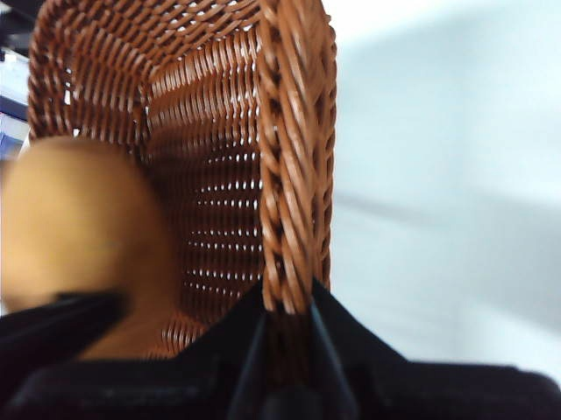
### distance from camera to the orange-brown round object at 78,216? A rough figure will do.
17 centimetres.

